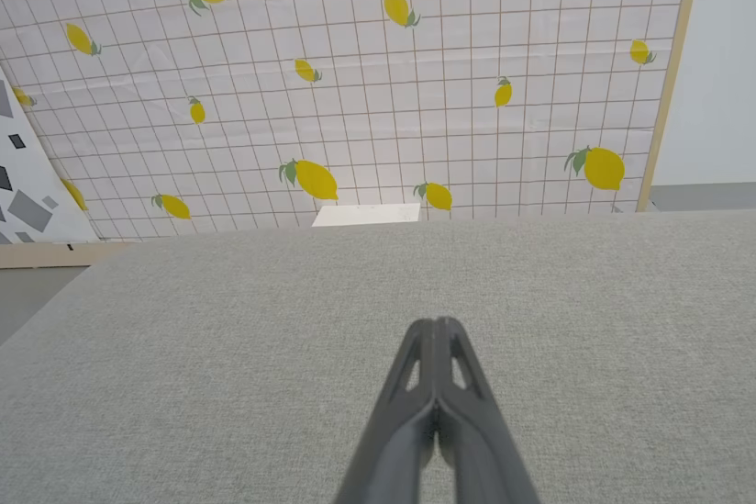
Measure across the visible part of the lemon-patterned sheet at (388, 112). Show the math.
Physical size ≈ 126.9 cm
Endpoints: (27, 112), (657, 112)
Size in pixels = 657 − 27 = 630 px
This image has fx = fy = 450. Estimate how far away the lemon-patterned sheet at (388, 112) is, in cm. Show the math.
Depth = focal length × physical size ÷ size in pixels = 450 × 126.9 ÷ 630 = 90.6 cm
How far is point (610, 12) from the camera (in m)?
0.733
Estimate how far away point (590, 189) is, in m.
0.926
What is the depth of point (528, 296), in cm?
32.8
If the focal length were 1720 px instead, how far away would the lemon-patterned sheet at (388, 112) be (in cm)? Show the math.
Depth = focal length × physical size ÷ size in pixels = 1720 × 126.9 ÷ 630 = 346.5 cm
